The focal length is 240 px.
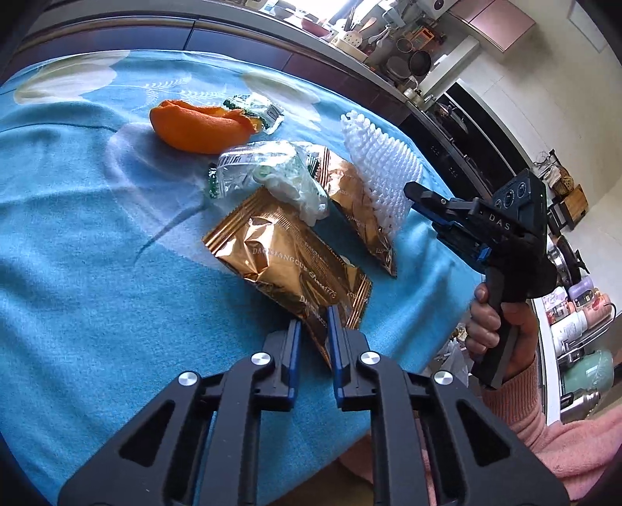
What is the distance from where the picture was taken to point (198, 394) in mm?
60

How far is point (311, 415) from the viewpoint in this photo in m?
0.100

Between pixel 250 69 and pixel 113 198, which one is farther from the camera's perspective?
pixel 250 69

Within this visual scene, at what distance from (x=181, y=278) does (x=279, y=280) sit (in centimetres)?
4.8

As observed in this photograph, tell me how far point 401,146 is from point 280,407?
228 millimetres

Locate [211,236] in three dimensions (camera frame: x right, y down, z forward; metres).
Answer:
(-0.047, -0.007, 0.103)

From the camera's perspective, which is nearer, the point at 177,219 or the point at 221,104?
the point at 177,219

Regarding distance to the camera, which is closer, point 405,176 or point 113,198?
point 113,198

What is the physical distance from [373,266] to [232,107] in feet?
0.576

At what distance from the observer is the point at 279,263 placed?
108 millimetres

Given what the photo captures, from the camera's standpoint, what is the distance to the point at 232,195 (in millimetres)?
144

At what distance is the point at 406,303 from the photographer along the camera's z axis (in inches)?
7.53

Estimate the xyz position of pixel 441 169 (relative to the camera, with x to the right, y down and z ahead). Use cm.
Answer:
(80.3, -52.3, 129.3)

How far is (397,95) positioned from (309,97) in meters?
1.167

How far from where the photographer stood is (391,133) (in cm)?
47.1

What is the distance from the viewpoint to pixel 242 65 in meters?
0.249

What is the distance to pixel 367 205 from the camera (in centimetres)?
18.1

